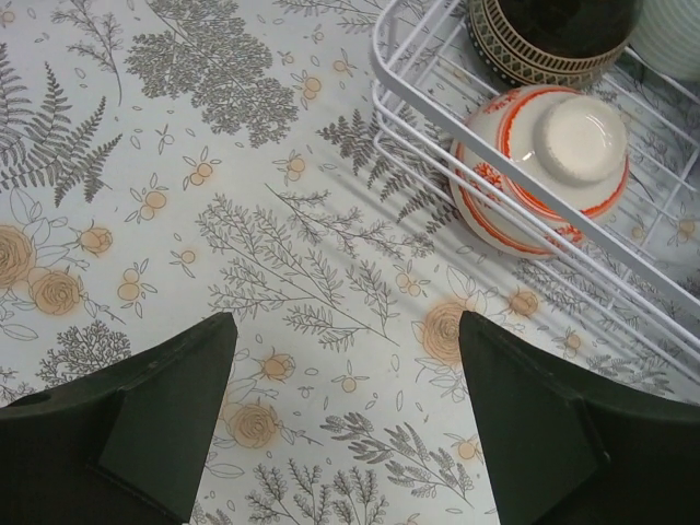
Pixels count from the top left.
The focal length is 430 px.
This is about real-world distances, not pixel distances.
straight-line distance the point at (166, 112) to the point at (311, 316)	16.6 cm.
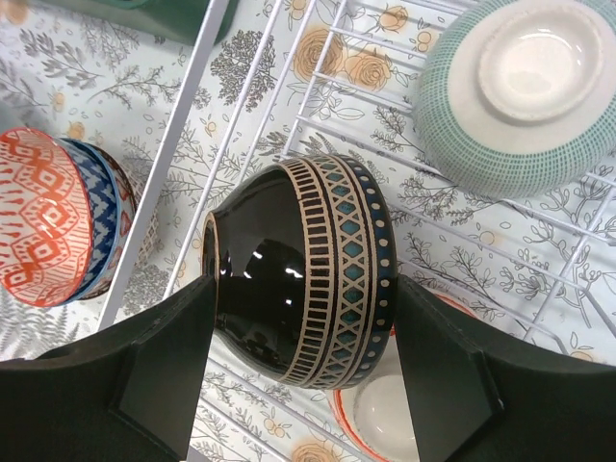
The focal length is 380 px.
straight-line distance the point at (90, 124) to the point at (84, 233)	11.5 cm.
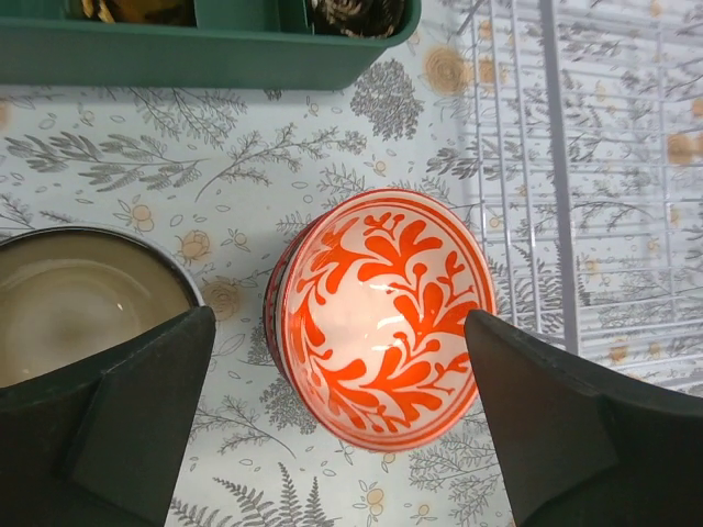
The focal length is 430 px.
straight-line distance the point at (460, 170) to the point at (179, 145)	21.1 cm.
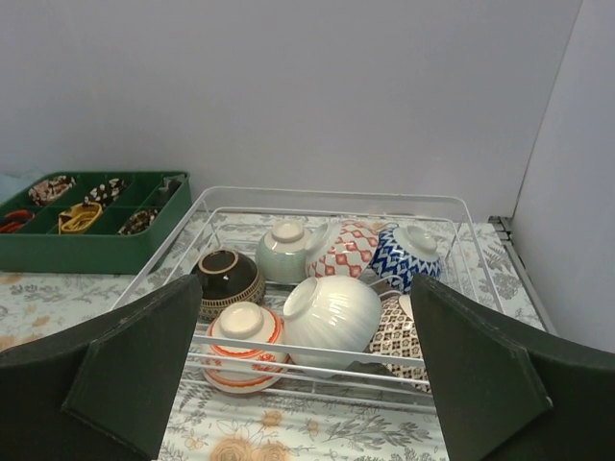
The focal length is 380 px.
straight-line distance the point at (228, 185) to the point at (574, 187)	59.3 cm.
